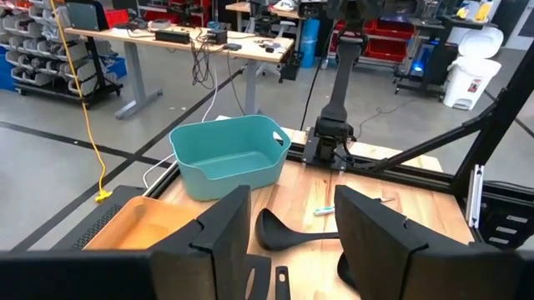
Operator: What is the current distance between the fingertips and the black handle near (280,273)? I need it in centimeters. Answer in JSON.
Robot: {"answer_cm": 41.2}
